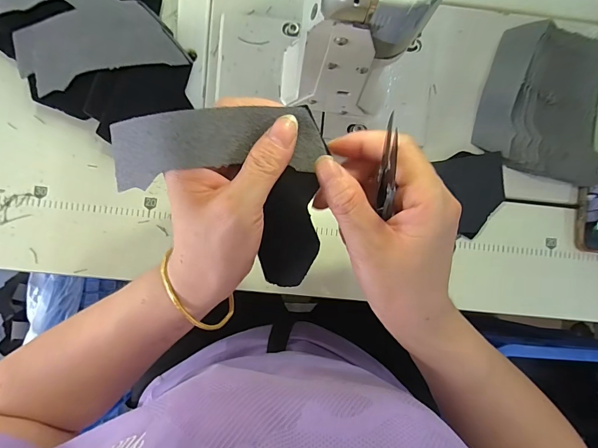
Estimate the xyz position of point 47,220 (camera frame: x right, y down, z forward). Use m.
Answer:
(-0.230, -0.002, 0.342)

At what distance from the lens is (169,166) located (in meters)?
0.20

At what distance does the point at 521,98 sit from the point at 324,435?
0.34m

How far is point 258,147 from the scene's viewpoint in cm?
20.5

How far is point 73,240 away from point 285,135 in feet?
0.82

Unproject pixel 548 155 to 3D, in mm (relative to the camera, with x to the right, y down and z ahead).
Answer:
(236, -64, 339)

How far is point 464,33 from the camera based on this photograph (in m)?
0.36

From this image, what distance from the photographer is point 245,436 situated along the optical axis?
0.570 feet

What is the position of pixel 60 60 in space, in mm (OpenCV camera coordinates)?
(-208, -142, 336)

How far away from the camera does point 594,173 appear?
345 mm

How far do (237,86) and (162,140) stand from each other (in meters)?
0.17

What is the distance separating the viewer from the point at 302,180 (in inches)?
8.57

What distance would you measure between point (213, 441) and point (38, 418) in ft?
0.55

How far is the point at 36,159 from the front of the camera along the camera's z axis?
0.35 m

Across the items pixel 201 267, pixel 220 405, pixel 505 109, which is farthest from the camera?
pixel 505 109

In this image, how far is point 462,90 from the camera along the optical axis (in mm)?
359

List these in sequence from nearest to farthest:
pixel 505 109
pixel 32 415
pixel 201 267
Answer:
pixel 201 267
pixel 32 415
pixel 505 109

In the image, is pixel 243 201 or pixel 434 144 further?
pixel 434 144

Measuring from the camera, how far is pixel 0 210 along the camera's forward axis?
0.34 m

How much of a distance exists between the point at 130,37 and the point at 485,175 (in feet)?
1.15

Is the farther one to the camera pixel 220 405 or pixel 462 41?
pixel 462 41

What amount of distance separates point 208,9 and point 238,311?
14.09 inches

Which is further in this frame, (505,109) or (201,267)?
(505,109)
